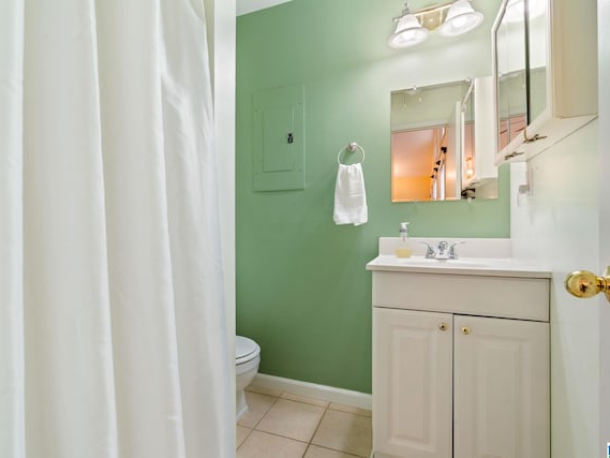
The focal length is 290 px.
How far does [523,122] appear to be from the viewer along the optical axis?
0.96m

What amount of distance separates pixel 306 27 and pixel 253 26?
1.28 feet

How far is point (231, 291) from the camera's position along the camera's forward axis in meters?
0.72

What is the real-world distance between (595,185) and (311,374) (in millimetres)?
1613

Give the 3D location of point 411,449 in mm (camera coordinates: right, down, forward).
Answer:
(419, 872, 1157)

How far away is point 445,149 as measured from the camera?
159cm

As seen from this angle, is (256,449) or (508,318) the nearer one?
(508,318)

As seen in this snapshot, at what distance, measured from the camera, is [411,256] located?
1.55m

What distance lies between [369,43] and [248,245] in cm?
143

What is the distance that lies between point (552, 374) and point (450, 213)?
0.81 meters

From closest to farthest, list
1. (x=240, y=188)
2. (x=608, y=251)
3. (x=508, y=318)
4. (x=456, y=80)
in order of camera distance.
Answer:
1. (x=608, y=251)
2. (x=508, y=318)
3. (x=456, y=80)
4. (x=240, y=188)

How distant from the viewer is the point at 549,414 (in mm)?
1016

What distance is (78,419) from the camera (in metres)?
0.38

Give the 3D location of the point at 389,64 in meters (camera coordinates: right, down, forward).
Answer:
(0.48, -0.93, 1.66)

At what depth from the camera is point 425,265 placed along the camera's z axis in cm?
119

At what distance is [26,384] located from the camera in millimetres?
375

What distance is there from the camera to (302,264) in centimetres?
183

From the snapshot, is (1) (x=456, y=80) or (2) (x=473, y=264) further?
(1) (x=456, y=80)

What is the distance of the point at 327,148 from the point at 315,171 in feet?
0.50

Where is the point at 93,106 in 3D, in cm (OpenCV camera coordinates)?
(-28, -16, 39)

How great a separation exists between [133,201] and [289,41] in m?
1.83

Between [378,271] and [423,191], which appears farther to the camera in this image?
[423,191]

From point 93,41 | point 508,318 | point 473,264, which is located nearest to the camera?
point 93,41
